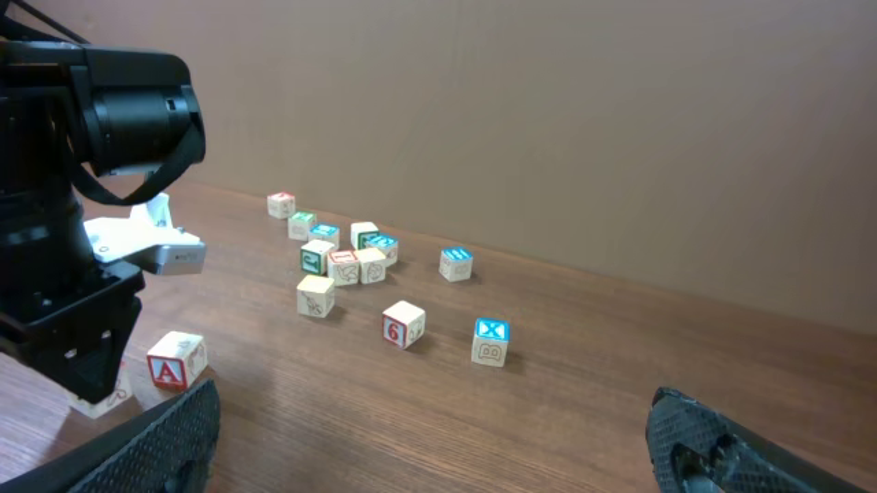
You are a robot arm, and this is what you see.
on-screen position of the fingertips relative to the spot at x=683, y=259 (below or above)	below
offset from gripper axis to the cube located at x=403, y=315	left: 30 mm and down: 160 mm
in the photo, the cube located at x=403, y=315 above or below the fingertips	above
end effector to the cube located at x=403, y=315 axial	277 mm
